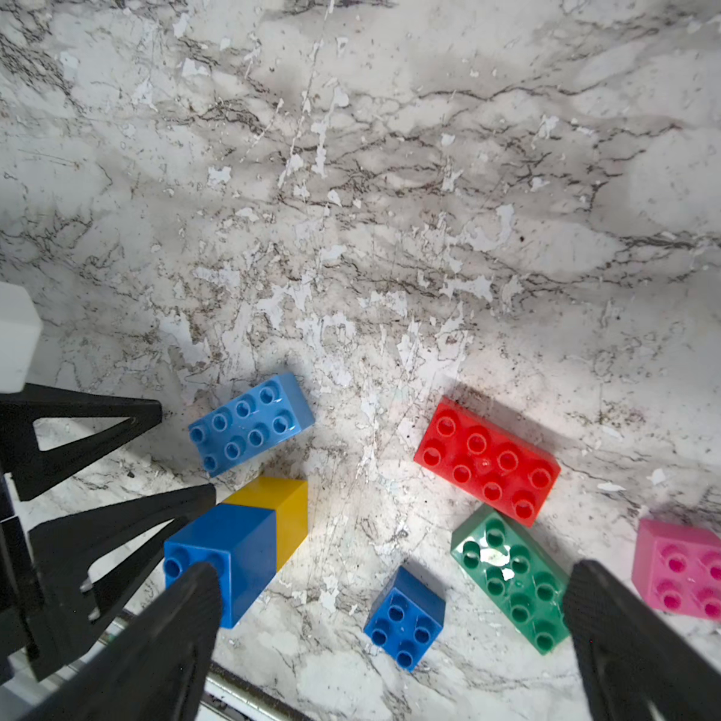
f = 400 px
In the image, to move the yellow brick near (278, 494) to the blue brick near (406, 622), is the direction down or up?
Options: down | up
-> down
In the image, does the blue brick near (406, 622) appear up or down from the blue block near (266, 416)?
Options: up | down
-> down
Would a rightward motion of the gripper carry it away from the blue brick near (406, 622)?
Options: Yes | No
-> No
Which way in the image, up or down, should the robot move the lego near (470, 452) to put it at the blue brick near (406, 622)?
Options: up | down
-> down
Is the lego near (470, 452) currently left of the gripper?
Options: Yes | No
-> No
